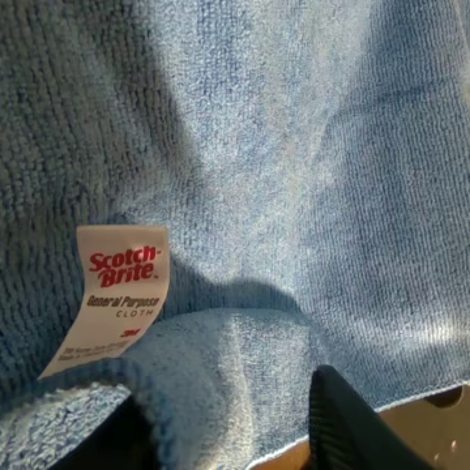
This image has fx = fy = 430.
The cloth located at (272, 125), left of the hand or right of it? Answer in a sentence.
Relative to the gripper, the cloth located at (272, 125) is on the right.
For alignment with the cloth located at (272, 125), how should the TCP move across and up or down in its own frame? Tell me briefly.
It's 1.1cm to the right and 4.2cm up.
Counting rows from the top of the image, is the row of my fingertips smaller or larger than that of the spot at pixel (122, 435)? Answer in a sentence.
The row number is smaller for the fingertips.
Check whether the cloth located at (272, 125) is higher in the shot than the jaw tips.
Yes.
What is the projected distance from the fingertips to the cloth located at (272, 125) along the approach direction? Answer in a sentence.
Along the tool axis, the cloth located at (272, 125) sits beyond the tool tip by 7.7cm.
